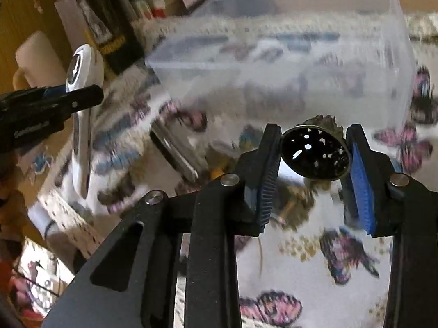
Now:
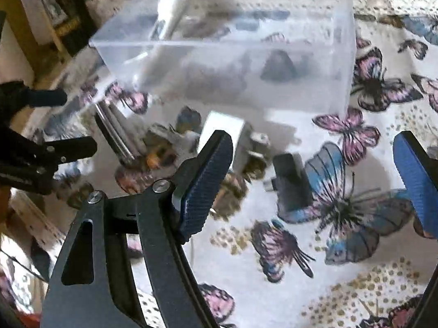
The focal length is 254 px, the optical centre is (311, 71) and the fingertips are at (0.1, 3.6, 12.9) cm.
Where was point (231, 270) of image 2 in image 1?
[300, 276]
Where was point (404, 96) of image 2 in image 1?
out of view
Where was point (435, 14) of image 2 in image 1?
out of view
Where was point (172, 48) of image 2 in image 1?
[227, 69]
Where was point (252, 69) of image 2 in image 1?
[309, 89]
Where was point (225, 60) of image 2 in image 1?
[282, 80]
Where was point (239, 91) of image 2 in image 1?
[299, 110]
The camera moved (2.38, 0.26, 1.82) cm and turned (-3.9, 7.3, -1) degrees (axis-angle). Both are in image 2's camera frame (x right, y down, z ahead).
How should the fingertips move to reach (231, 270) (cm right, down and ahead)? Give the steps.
In image 1: (300, 276)
Lens distortion: too large to triangulate
Depth by eye: about 11.7 cm
Right of the camera: about -5.0 cm
Down from the camera: about 12.6 cm
From the fingertips = (right, down, depth) - fingertips = (-5.0, 12.6, 11.7) - (0.1, 3.6, 12.9) = (-5.1, 9.0, -1.2) cm
Between the fingers? no
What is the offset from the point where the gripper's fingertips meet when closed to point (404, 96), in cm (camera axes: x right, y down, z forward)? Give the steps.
In image 1: out of view, so can't triangulate
Depth by eye: about 22.1 cm
Right of the camera: about 8.5 cm
Down from the camera: about 2.3 cm
From the fingertips = (right, down, depth) - fingertips = (8.5, 2.3, 22.1) - (0.1, 3.6, 12.9) = (8.4, -1.3, 9.2) cm
Between the fingers? no
